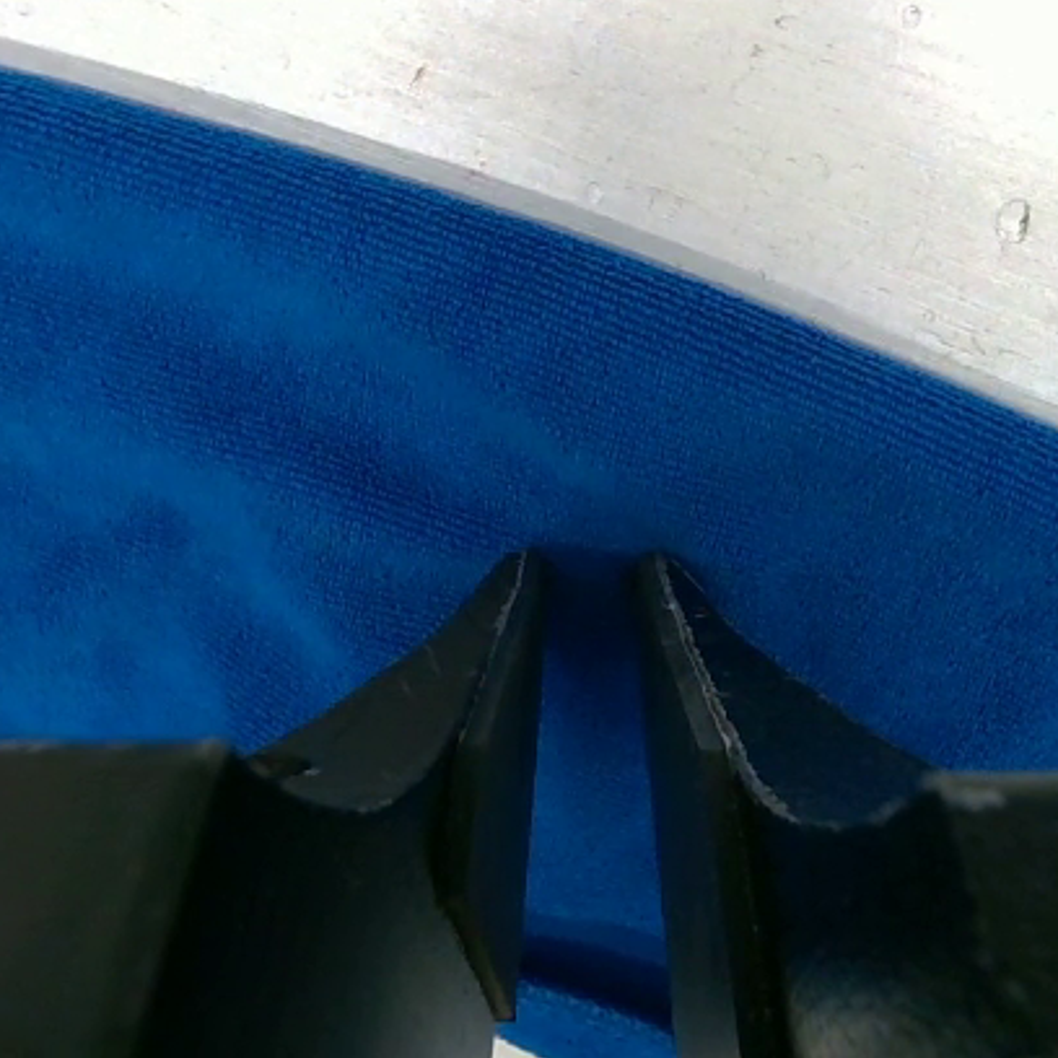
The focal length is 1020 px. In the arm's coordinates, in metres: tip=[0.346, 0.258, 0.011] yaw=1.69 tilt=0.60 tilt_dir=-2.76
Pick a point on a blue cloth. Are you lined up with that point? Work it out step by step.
Blue cloth: at (154, 413)
Going straight down, the gripper lands at: (593, 568)
Offset right in the picture ≈ -0.068 m
Offset up in the picture ≈ 0.021 m
Picture right, in the arm's axes = (cos(yaw), sin(yaw)) = (cos(1.69), sin(1.69)) = (-0.119, 0.993)
Picture up, in the arm's axes = (-sin(yaw), cos(yaw)) = (-0.993, -0.119)
Move = offset right × picture right + offset up × picture up = -0.068 × (-0.119, 0.993) + 0.021 × (-0.993, -0.119) = (-0.013, -0.070) m
Target = tip + move = (0.346, 0.258) + (-0.013, -0.070) = (0.333, 0.188) m
Length of the move = √((-0.013)² + (-0.070)²) = 0.071 m
Lined up (within 0.02 m)? 0.071 ≥ 0.02, so no
